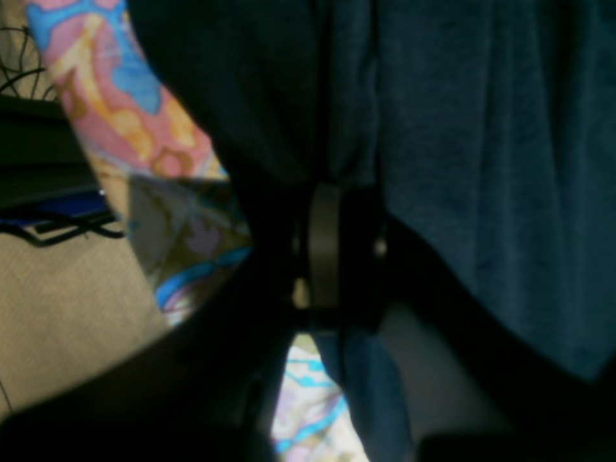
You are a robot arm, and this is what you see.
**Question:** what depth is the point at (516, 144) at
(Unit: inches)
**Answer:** Depth: 4.5in.

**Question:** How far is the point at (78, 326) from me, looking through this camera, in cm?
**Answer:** Roughly 86.4cm.

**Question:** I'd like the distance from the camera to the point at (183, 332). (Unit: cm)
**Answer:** That's 6.5cm.

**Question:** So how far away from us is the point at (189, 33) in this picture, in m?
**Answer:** Close to 0.101m.

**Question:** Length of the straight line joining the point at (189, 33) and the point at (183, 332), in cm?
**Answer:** The distance is about 8.2cm.

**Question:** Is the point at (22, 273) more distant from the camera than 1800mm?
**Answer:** No

